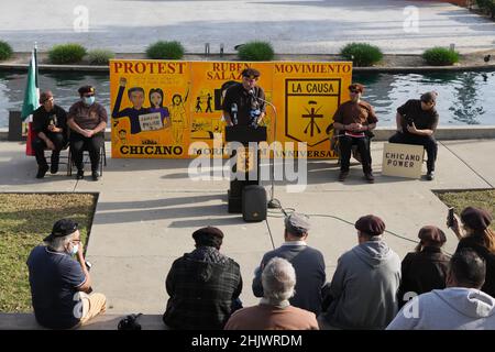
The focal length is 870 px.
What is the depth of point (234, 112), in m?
11.469
